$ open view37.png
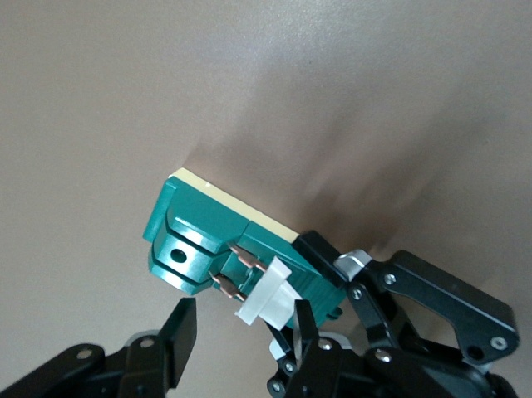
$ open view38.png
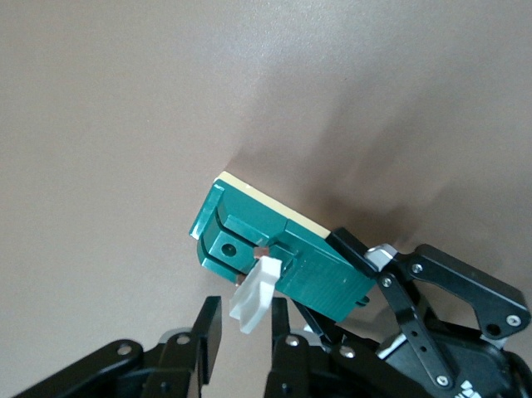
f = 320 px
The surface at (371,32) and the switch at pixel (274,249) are 133 mm apart.
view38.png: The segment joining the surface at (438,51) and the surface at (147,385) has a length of 199 mm.
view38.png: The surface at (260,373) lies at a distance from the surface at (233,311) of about 150 mm.
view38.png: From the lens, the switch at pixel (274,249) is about 191 mm away.
